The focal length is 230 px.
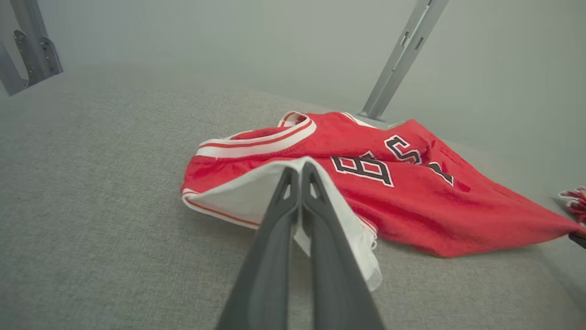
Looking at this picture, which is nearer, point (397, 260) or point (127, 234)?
point (127, 234)

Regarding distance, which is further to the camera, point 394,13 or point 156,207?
point 394,13

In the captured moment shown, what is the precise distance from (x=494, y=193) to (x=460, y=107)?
2.012 feet

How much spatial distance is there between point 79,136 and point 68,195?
78 millimetres

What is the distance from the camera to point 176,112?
0.278 metres

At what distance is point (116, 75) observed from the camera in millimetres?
325

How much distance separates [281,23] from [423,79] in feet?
1.528

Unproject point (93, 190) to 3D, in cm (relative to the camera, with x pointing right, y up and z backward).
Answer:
(-16.1, -2.6, -17.7)

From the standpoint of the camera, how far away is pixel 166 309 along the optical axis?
13.7 cm

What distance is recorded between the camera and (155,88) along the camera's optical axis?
314mm

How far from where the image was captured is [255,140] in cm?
22.1

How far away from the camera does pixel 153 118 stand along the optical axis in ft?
0.857

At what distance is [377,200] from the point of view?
214 mm

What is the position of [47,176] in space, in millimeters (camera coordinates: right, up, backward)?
(-203, -16, -177)

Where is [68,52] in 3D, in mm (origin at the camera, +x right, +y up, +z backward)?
(-655, 312, -623)

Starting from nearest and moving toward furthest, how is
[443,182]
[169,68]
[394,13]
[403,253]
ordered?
[403,253] < [443,182] < [169,68] < [394,13]

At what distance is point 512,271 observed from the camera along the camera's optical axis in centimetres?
22.6

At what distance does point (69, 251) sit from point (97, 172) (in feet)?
0.237

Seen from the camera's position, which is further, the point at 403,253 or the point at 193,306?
the point at 403,253

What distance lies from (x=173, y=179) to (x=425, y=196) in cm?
25.2

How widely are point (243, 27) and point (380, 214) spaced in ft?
1.969

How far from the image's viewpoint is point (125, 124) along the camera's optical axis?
0.242 meters

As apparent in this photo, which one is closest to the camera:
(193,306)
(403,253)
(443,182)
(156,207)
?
(193,306)
